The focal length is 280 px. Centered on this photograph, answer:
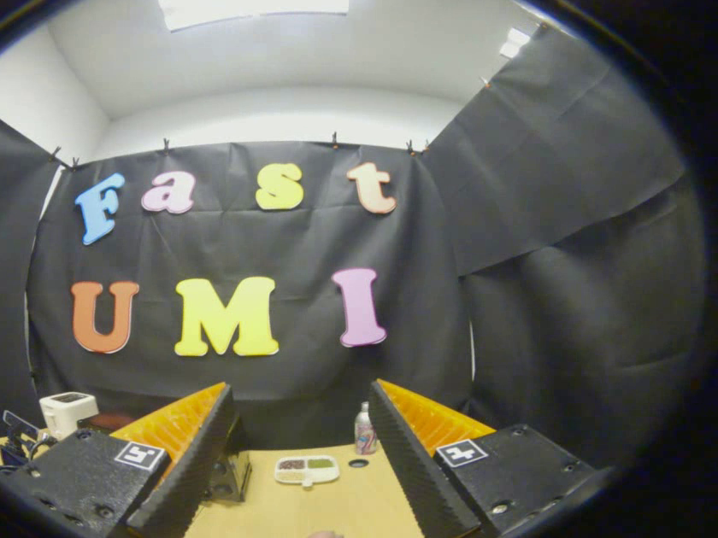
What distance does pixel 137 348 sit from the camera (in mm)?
712

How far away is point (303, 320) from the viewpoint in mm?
988

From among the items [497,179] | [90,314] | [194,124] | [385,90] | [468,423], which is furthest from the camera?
[385,90]

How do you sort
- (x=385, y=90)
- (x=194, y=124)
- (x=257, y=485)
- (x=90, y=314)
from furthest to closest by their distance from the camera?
(x=385, y=90) > (x=194, y=124) > (x=90, y=314) > (x=257, y=485)

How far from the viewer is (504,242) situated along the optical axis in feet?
3.356

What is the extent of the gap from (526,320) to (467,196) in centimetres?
67.7

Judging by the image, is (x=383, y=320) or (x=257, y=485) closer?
(x=257, y=485)

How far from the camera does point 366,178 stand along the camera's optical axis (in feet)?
4.277

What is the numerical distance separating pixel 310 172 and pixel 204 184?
0.487m

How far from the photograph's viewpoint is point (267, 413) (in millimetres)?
822

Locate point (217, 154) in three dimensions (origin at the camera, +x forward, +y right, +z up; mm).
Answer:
(1054, -617, 619)

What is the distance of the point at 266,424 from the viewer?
807mm

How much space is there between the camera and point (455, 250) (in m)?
1.304

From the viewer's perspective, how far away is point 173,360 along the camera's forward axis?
2.514ft

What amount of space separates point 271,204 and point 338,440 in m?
1.114

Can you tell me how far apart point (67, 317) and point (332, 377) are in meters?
1.081

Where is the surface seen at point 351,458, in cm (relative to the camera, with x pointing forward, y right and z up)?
(69.7, 2.0, -68.3)

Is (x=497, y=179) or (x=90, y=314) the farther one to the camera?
(x=497, y=179)

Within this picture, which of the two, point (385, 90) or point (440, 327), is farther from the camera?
point (385, 90)

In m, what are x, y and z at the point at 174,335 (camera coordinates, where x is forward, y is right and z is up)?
(0.796, -0.642, -0.269)

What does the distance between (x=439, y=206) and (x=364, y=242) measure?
50.9 centimetres

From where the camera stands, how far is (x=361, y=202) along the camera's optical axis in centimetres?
123.8

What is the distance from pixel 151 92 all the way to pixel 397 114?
204.1cm
